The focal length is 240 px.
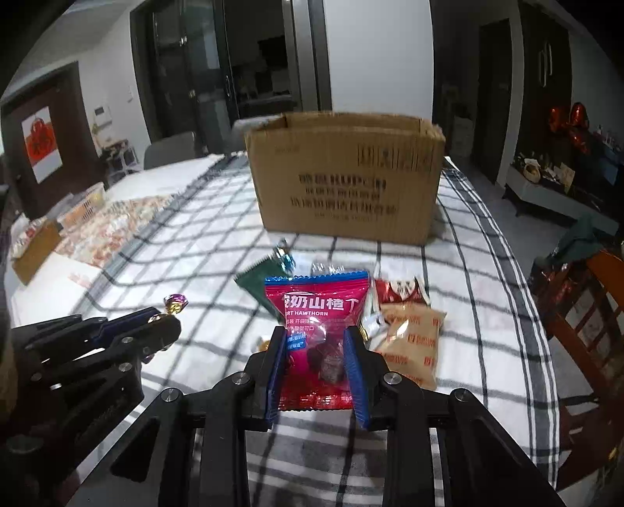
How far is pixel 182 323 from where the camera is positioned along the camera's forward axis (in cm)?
24.7

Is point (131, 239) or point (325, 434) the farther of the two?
point (131, 239)

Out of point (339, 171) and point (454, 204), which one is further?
point (454, 204)

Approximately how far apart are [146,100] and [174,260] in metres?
2.083

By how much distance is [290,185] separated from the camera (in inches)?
11.42

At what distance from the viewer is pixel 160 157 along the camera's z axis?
2.765 ft

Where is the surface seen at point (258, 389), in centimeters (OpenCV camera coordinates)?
(-2.0, 4.3, 7.5)

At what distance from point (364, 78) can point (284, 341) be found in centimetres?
146.3

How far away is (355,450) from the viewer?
147 millimetres

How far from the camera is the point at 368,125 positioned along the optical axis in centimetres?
33.1

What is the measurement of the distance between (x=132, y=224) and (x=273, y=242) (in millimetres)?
415

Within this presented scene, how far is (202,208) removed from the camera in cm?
45.1

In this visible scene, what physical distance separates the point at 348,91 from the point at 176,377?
4.888ft

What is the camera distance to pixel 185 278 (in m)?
0.302

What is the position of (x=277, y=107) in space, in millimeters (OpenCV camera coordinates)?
(-532, -2275, 2814)

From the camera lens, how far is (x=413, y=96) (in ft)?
3.366

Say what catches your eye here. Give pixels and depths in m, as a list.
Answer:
- red yogurt hawthorn packet [318, 312]: 0.123 m
- tan packet [413, 343]: 0.178 m

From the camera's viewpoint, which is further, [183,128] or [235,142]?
[183,128]
